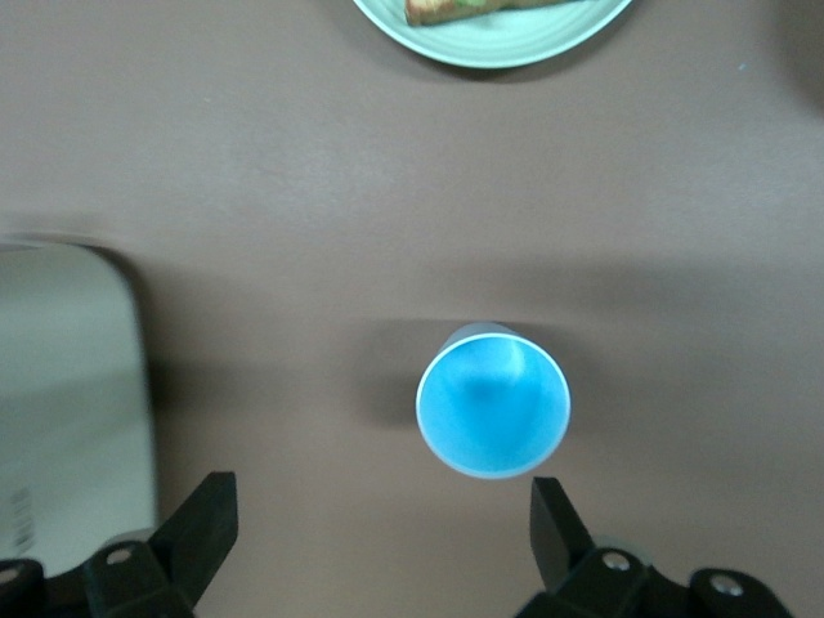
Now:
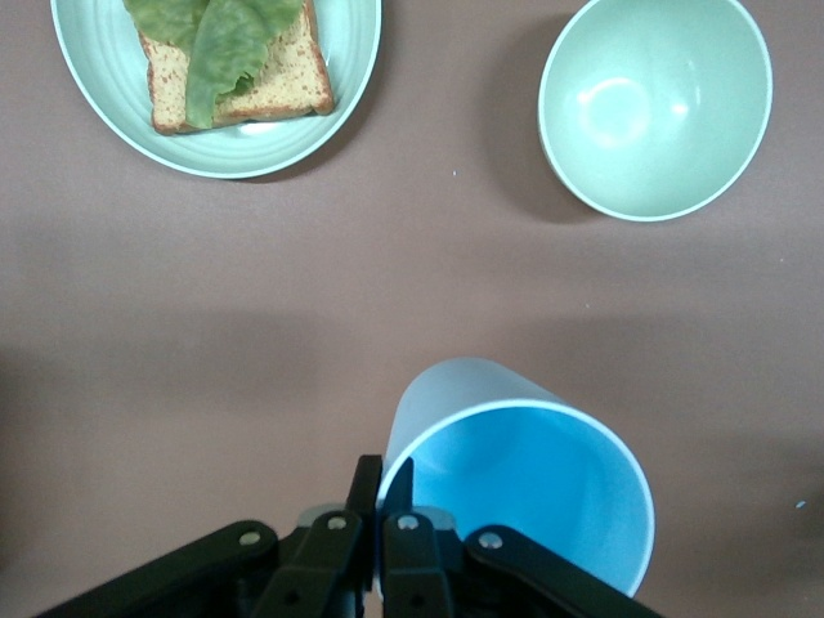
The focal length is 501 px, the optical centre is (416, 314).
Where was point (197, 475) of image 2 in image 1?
[407, 427]
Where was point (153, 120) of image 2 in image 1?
[409, 4]
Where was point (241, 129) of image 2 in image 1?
[494, 19]
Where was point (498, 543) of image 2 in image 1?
on the gripper
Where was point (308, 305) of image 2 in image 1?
[552, 228]
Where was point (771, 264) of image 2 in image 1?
out of view
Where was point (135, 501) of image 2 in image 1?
[336, 454]
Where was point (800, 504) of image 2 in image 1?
out of view
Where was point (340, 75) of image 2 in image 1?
out of view
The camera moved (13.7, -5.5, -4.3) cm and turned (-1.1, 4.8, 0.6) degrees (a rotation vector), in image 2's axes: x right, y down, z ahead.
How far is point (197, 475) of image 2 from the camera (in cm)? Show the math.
In image 1: (407, 427)
Lens distortion: small
With the camera's turn undone = (407, 427) rotated by (1.1, -4.8, -0.6) degrees = (366, 418)
Disparity in x = 366 − 197 = 169 px
Pixels from centre = 366 − 416 = -50 px
Depth = (focal length × move right − pixels from centre × move ahead) / disparity = (501 × 13.7 − (-50) × (-4.3)) / 169 = (6863.7 − 215) / 169 = 6648.7 / 169 = 39.3 cm
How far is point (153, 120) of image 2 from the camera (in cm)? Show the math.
In image 1: (409, 4)
Lens distortion: small
With the camera's turn undone = (409, 4) rotated by (1.1, -4.8, -0.6) degrees = (363, -11)
Disparity in x = 363 − 153 = 210 px
Pixels from centre = 363 − 416 = -53 px
Depth = (focal length × move right − pixels from centre × move ahead) / disparity = (501 × 13.7 − (-53) × (-4.3)) / 210 = (6863.7 − 227.9) / 210 = 6635.8 / 210 = 31.6 cm
